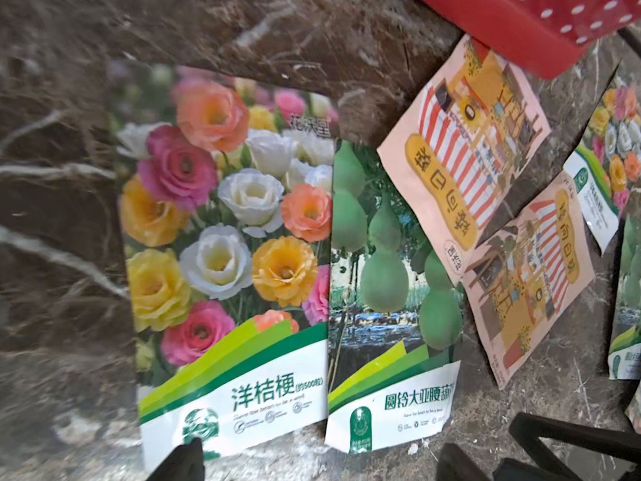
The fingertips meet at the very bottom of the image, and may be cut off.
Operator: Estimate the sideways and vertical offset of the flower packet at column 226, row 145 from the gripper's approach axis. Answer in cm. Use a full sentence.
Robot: The in-plane displacement from the gripper axis to the flower packet at column 226, row 145 amounts to 4cm to the left and 7cm up.
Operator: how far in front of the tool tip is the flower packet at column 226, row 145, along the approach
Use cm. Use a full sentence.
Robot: The gripper's remaining advance to be level with the flower packet at column 226, row 145 is 11cm.
